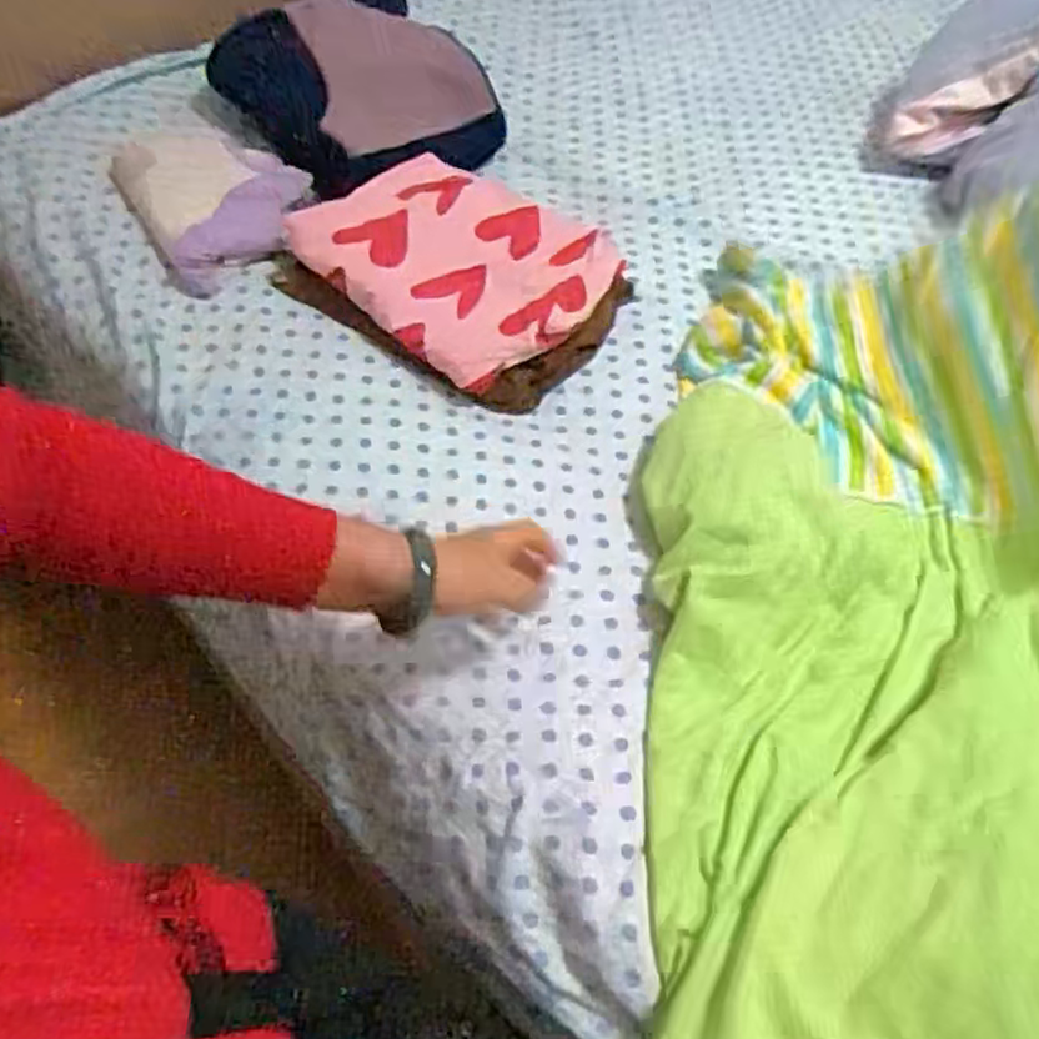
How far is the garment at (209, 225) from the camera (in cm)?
91.4
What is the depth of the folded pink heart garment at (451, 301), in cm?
87.6
